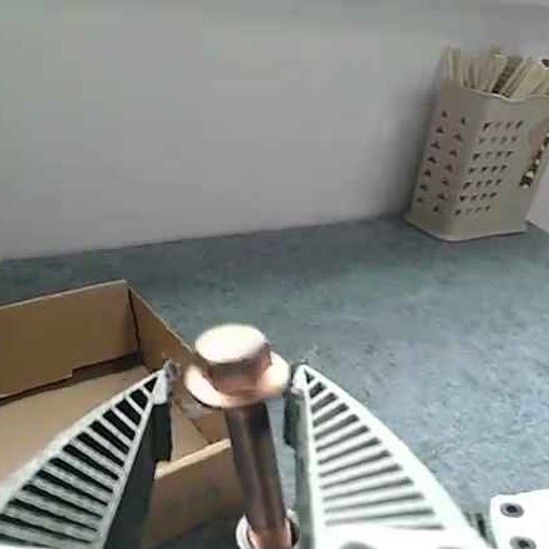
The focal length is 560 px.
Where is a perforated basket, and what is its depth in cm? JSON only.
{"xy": [488, 151], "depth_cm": 58.7}
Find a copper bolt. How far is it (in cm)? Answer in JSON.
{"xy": [239, 411], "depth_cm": 10.8}
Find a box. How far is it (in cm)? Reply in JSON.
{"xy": [1, 349], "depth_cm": 33.6}
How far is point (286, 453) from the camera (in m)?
0.336
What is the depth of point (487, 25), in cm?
59.8
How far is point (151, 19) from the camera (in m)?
0.444
